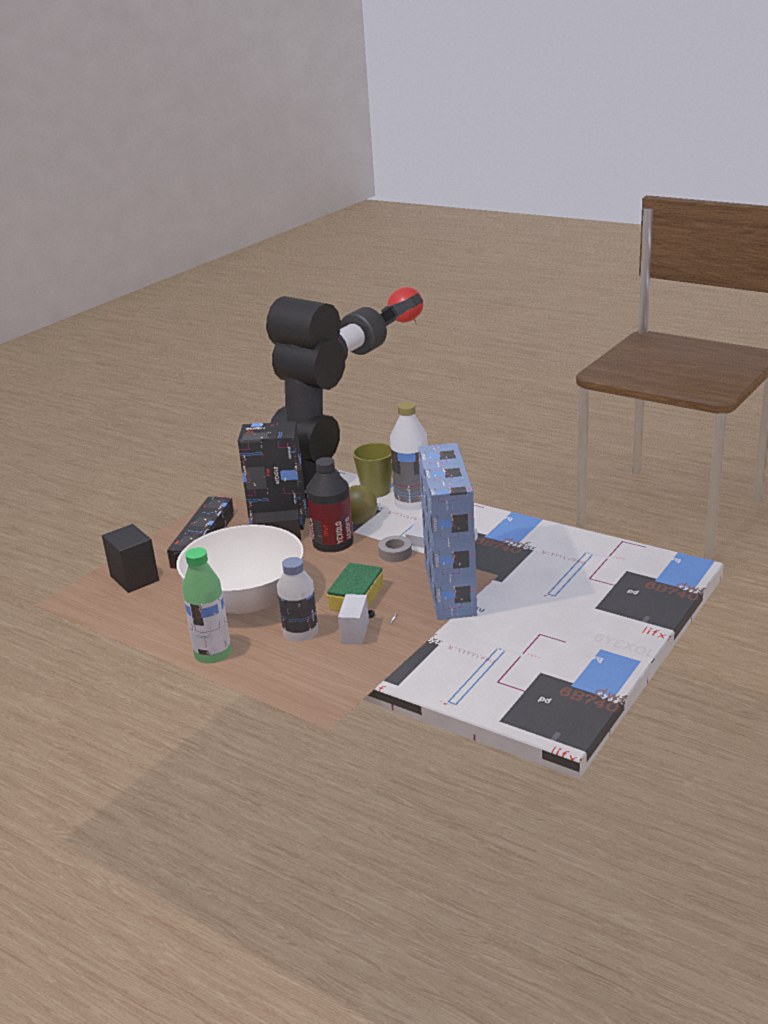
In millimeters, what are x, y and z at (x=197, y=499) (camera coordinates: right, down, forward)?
(-586, -39, 3560)

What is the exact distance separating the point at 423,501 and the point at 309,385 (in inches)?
13.70

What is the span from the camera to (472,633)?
1.640 metres

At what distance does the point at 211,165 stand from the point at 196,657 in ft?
15.257

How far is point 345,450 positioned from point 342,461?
0.273ft

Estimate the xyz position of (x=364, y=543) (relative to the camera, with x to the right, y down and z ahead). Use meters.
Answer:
(-0.032, 0.052, 1.888)

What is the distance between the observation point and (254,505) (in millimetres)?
1919

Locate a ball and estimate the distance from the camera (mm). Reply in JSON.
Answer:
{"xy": [362, 503], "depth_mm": 1907}

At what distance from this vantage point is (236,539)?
1815 mm

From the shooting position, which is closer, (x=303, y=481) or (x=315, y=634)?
(x=315, y=634)

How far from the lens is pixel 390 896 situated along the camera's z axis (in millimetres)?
2101

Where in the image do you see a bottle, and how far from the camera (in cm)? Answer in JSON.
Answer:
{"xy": [297, 601], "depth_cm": 161.7}

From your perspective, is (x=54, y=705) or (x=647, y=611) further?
(x=54, y=705)

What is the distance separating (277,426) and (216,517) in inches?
7.39

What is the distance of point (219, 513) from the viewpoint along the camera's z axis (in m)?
1.936

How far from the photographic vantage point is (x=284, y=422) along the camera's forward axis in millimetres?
1911

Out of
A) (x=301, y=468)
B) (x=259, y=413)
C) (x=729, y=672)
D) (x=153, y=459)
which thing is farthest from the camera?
(x=259, y=413)

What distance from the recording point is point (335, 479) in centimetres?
182.6

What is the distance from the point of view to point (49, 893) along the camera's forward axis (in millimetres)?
2163
